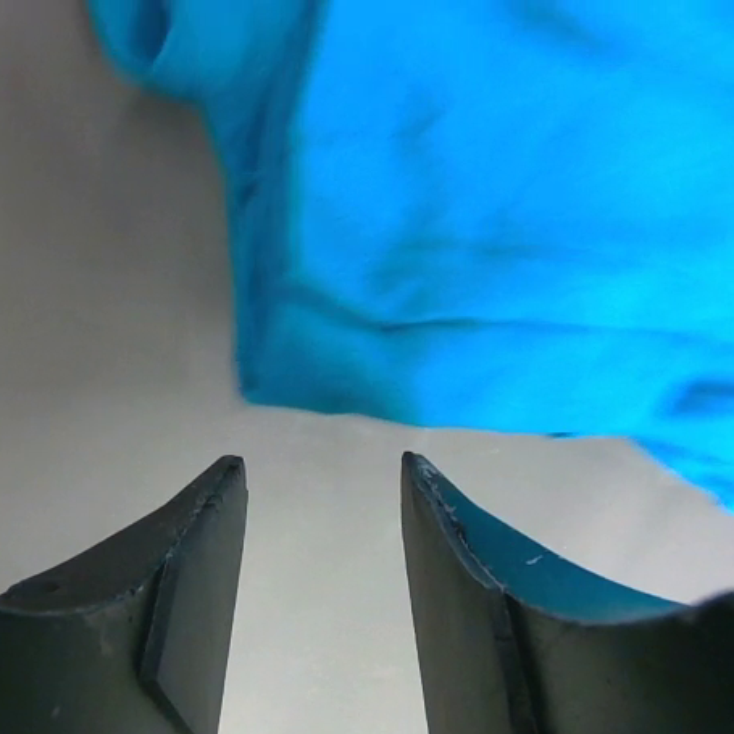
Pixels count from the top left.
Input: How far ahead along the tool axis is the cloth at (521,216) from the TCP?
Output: About 3.7 cm.
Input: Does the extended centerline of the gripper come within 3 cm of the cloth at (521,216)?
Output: No.
